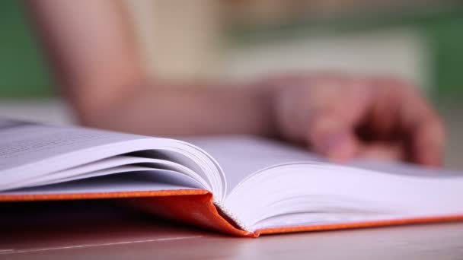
**Question:** please estimate depth for the book spine near (231, 217)
(in metres)
**Answer:** 0.409 m.

